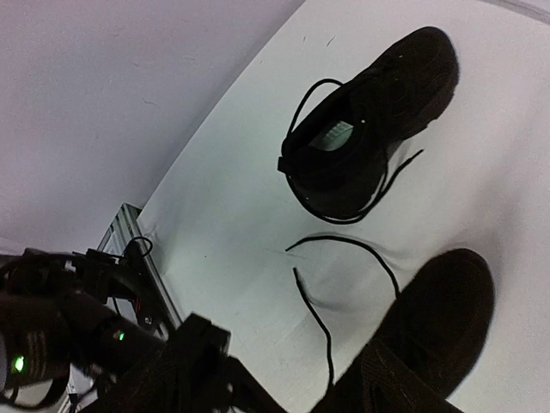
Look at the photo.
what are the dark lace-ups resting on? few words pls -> a white tabletop
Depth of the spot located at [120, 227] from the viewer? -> That's 61.9 centimeters.
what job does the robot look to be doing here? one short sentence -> It looks like the robot is working on a pair of shoes, possibly to tie the laces.
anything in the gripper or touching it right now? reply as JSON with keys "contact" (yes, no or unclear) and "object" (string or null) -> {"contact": "unclear", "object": null}
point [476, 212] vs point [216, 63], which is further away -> Point [216, 63], it's more distant.
